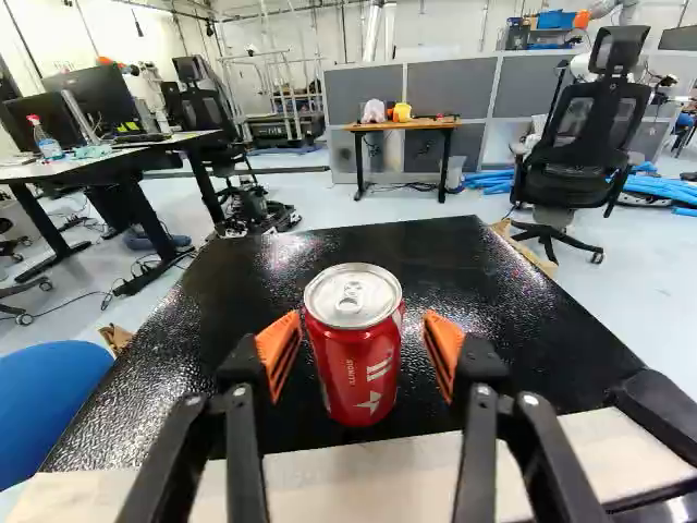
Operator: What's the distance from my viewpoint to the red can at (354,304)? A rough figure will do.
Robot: Approximately 0.14 m
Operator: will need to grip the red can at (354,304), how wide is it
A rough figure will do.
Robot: Approximately 0.05 m
